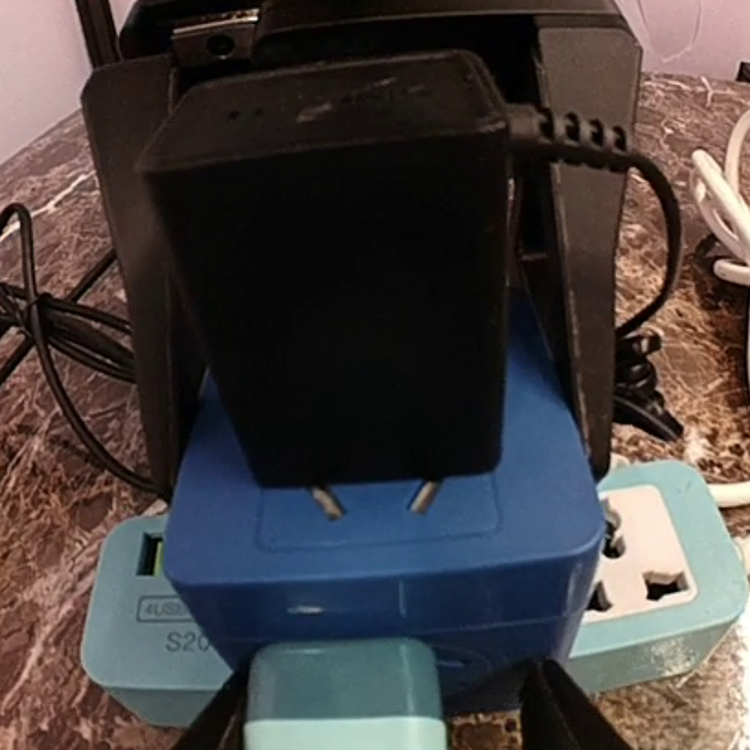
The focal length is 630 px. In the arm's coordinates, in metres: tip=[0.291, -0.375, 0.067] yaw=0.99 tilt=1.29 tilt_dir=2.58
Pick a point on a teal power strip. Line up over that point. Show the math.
Teal power strip: pixel (670, 589)
Going straight down, the gripper lands at: (399, 695)
Gap right in the picture ≈ 0.060 m
Gap up in the picture ≈ 0.027 m
Picture right, in the arm's axes = (cos(yaw), sin(yaw)) = (cos(0.99), sin(0.99)) = (0.549, 0.836)
Picture up, in the arm's axes = (-sin(yaw), cos(yaw)) = (-0.836, 0.549)
Move = gap right × picture right + gap up × picture up = 0.060 × (0.549, 0.836) + 0.027 × (-0.836, 0.549) = (0.010, 0.065) m
Target = tip + move = (0.291, -0.375) + (0.010, 0.065) = (0.301, -0.310) m
Distance to move = √(0.010² + 0.065²) = 0.066 m
Already lined up (within 0.02 m)? 0.066 ≥ 0.02, so no
